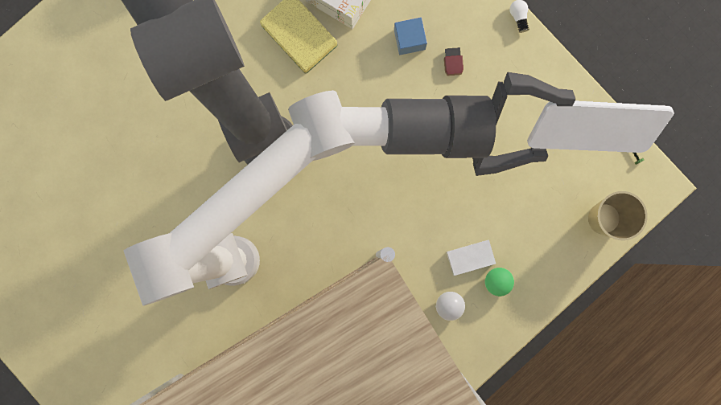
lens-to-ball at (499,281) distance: 1.24 meters
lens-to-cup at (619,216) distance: 1.28 meters
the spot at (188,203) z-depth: 1.29 meters
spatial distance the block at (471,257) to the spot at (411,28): 0.35 meters
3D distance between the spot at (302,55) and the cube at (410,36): 0.17 meters
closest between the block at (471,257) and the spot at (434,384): The spot at (434,384)
